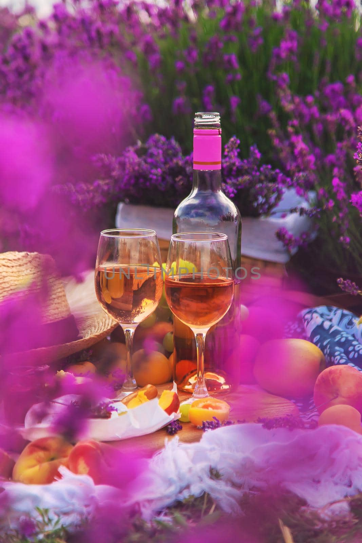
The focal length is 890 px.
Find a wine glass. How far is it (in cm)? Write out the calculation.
Position in the image: (199, 287)
Endpoints: (199, 232), (201, 396)
Span in the image = √((201 - 199)² + (396 - 232)²) = 164 px
Real span ≈ 16.5 cm
Depth = focal length · real span / span in the image = 890 · 16.5 / 164 = 89.5 cm
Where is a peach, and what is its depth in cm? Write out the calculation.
Position in the image: (288, 367)
Endpoints: (254, 369), (325, 365)
Span in the image = √((325 - 254)² + (369 - 365)²) = 71 px
Real span ≈ 7.7 cm
Depth = focal length · real span / span in the image = 890 · 7.7 / 71 = 96.5 cm
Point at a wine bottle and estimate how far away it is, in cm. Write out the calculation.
Position in the image: (220, 221)
Endpoints: (209, 112), (211, 392)
Span in the image = √((211 - 209)² + (392 - 112)²) = 280 px
Real span ≈ 30.8 cm
Depth = focal length · real span / span in the image = 890 · 30.8 / 280 = 97.9 cm
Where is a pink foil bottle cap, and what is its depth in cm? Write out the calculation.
Position in the image: (207, 141)
Endpoints: (207, 112), (207, 169)
Span in the image = 169 - 112 = 57 px
Real span ≈ 6.1 cm
Depth = focal length · real span / span in the image = 890 · 6.1 / 57 = 95.2 cm
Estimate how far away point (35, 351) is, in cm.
90.4
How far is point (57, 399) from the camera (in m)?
0.863
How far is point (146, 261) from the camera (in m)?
0.927
